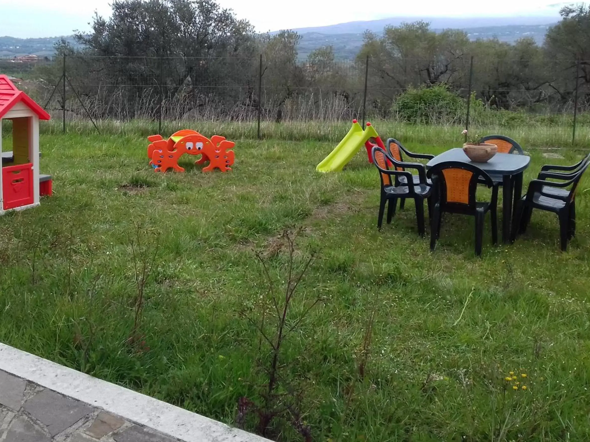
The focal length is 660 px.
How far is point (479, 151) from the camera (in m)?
6.391
